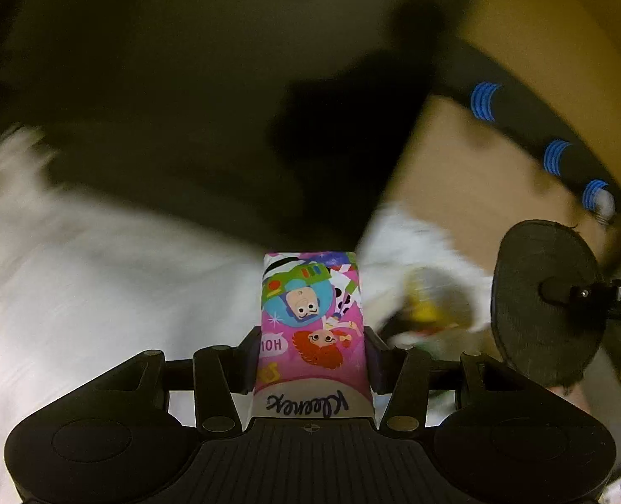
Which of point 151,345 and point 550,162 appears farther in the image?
point 550,162

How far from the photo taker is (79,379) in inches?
6.71

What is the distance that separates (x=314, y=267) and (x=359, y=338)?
38 millimetres

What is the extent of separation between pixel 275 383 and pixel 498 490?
0.09m

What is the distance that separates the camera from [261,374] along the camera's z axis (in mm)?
109

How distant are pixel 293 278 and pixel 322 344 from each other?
0.108ft

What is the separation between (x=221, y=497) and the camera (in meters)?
0.04

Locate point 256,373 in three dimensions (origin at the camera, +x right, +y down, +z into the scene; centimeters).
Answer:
(-2.1, 4.7, 11.2)

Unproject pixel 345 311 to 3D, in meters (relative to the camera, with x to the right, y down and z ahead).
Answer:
(0.014, 0.024, 0.125)

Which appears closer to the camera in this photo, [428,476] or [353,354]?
[428,476]

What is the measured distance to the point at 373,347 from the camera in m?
0.11

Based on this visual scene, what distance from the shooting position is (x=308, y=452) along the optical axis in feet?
0.17

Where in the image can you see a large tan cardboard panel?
(476, 171)

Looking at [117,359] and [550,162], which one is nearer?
[117,359]

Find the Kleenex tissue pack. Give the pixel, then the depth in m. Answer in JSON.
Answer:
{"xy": [312, 317], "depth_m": 0.122}

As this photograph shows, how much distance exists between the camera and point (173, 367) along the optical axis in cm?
8.8

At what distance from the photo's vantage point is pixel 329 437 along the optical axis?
57 millimetres

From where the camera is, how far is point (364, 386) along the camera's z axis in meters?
0.11
